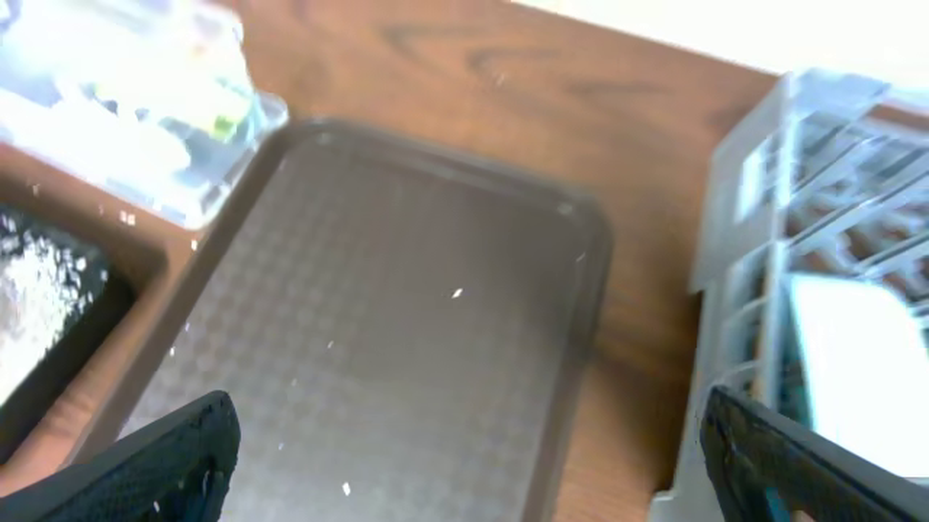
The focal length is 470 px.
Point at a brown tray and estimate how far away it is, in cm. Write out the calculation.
Position in the image: (376, 290)
Edges: (181, 292), (577, 402)
Apparent span = √((577 - 181)² + (402 - 292)²) = 411 px
Actual span ≈ 30.3 cm
Depth = focal length · actual span / apparent span = 470 · 30.3 / 411 = 34.6 cm
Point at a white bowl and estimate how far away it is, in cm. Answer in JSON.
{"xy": [857, 341], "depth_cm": 23.4}
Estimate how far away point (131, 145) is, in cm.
36.0
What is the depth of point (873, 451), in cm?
22.4
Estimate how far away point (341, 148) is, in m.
0.41
